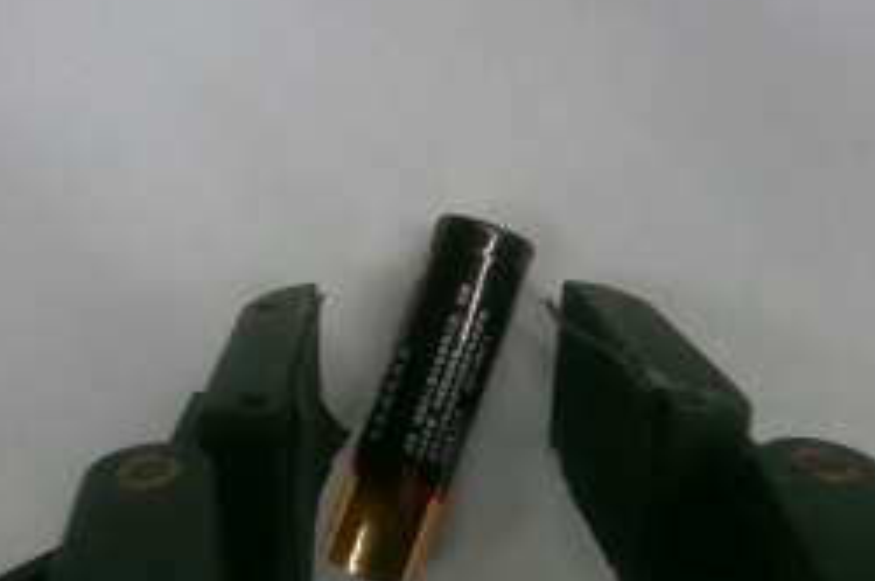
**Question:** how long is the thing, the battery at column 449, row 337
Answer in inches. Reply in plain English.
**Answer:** I'd put the battery at column 449, row 337 at 2.0 inches.

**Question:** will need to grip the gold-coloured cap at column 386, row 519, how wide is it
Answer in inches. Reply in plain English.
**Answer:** roughly 0.6 inches

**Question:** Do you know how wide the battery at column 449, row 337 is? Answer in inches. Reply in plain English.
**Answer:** 0.5 inches

